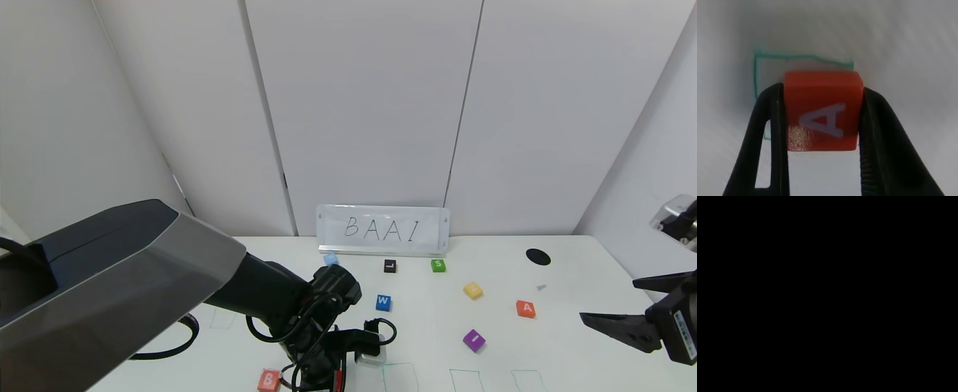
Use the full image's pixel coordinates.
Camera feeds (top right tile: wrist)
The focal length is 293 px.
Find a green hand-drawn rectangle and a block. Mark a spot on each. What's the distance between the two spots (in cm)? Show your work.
Green hand-drawn rectangle: pixel (759, 63), depth: about 11.8 cm
Block: pixel (823, 113), depth: about 10.9 cm
Gap across the image: about 3.2 cm
Depth gap = 11.8 - 10.9 = 0.9 cm
Distance = sqrt(gap across the image^2 + depth gap^2) = sqrt(3.2^2 + 0.9^2) = 3.3 cm
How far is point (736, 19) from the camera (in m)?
0.109
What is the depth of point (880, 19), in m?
0.109
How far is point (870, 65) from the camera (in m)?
0.118
